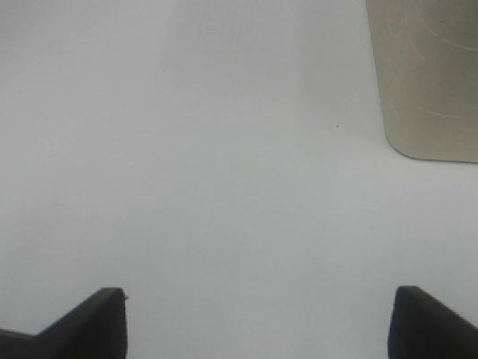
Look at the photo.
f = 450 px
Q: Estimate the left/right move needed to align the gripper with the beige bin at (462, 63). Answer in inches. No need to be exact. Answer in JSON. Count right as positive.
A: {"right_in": 6}
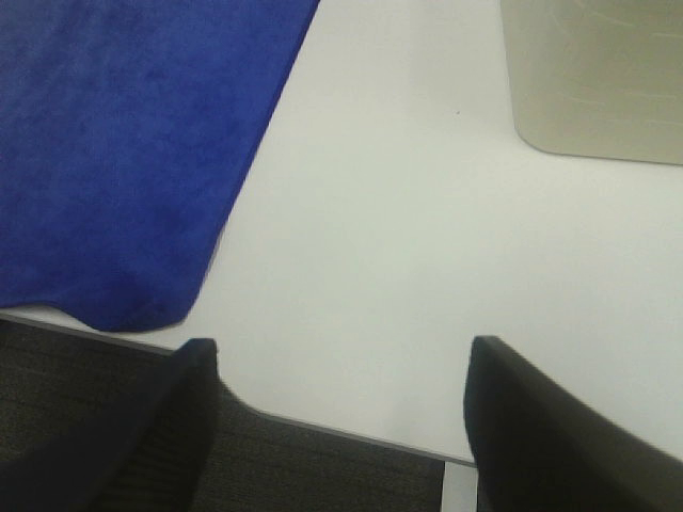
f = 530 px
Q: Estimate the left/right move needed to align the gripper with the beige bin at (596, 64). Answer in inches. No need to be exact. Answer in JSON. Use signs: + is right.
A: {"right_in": 6}
